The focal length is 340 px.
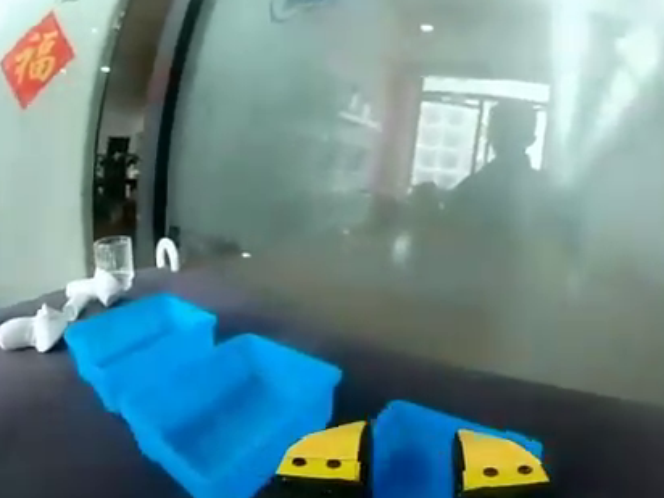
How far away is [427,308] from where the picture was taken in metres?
0.438

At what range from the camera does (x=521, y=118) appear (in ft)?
1.094

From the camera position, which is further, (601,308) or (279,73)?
(279,73)

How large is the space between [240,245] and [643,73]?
0.688 metres

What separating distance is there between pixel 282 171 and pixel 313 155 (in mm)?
67

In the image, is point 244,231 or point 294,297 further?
point 244,231

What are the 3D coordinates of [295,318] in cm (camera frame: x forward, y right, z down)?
(50.3, -5.6, 10.1)

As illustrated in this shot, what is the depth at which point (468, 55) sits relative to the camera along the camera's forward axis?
0.355 m

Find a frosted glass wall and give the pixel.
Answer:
(564, 226)

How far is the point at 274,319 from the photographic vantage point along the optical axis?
0.491 meters

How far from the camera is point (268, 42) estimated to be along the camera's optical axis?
21.25 inches

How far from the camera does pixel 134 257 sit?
0.834m

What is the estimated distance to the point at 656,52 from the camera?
21.2 centimetres

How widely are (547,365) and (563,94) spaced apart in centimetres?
34.1

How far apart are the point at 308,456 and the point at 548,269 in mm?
370

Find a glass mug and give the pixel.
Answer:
(112, 258)

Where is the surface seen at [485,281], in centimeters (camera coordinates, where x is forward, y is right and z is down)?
(38.8, 18.8, 3.9)

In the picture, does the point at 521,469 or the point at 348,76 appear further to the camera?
the point at 348,76

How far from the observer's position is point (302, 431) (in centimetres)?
23.5
